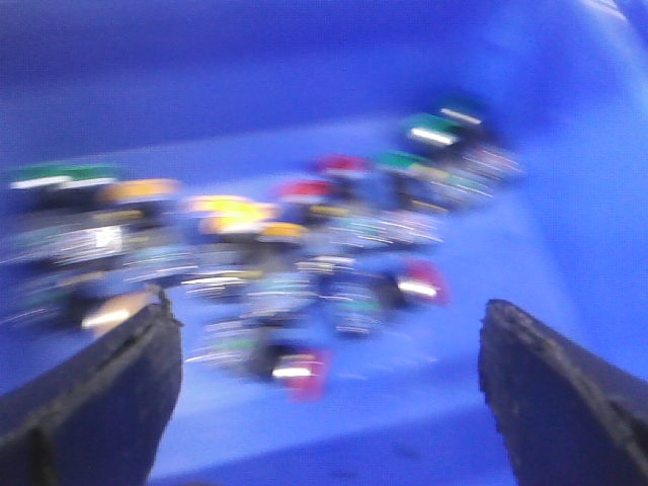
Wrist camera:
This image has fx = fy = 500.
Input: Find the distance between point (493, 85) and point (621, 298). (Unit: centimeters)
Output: 19.7
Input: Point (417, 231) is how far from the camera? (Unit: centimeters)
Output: 38.3
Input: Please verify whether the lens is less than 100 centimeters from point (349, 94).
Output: Yes.
